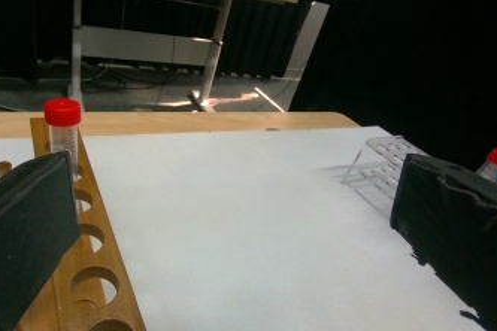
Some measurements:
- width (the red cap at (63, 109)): 1.9 cm
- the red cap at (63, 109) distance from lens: 19.0 cm
